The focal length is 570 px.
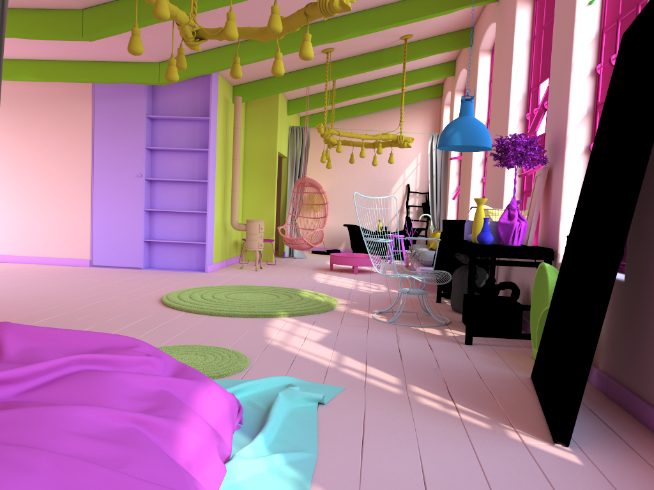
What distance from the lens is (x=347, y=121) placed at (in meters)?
13.7

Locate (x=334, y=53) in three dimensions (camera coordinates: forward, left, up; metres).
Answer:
(9.05, -0.12, 3.16)

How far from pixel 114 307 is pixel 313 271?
4410 millimetres

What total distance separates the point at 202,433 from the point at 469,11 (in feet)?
26.3

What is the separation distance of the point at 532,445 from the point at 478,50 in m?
7.38

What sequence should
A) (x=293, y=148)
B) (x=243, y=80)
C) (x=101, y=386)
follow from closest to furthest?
1. (x=101, y=386)
2. (x=243, y=80)
3. (x=293, y=148)

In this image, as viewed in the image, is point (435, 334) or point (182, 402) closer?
point (182, 402)

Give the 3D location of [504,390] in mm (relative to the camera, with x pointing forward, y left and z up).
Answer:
(3429, -1077, -840)

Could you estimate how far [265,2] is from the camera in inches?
254

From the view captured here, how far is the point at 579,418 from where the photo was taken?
3004 mm

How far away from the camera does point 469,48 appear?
963 cm

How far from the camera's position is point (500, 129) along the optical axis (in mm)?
6851

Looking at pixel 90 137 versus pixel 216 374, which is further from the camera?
pixel 90 137

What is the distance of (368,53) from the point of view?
9.41m

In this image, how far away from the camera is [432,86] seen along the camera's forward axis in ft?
43.6

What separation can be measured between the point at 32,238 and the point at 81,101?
2.26 m

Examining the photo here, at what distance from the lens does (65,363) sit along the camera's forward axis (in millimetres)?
2098

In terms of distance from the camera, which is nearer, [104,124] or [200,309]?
[200,309]

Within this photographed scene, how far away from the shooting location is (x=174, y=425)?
1.98 metres

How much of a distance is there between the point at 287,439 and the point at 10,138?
820cm

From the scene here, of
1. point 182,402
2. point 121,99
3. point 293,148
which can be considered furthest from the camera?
point 293,148

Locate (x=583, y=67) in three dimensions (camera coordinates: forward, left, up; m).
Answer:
(4.41, -2.00, 1.43)

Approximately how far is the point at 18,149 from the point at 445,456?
8.58 meters
